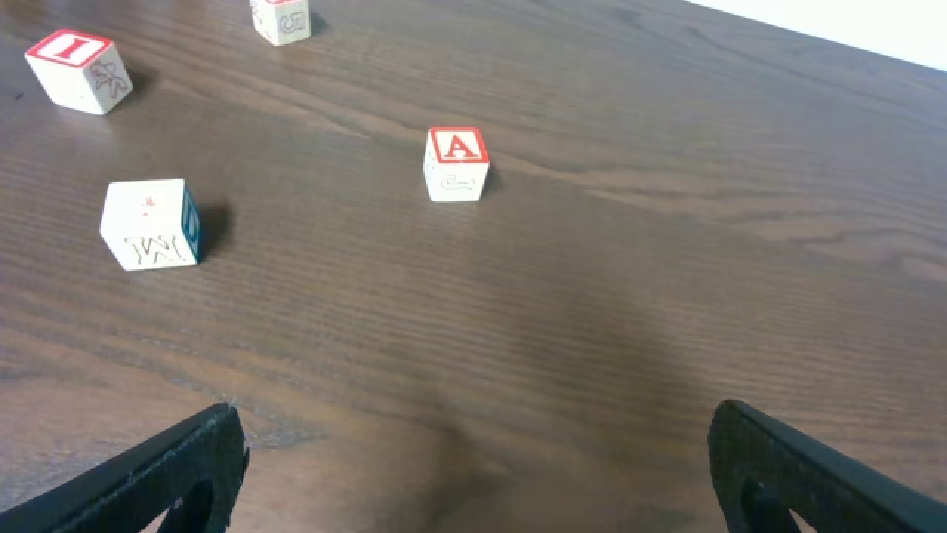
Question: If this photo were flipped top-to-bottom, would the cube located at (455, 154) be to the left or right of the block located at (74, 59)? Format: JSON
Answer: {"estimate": "right"}

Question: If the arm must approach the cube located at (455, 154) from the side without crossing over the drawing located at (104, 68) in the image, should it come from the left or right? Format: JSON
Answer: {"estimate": "right"}

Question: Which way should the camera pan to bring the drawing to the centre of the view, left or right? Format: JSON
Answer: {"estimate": "left"}

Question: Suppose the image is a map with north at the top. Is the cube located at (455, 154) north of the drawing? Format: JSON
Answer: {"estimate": "no"}

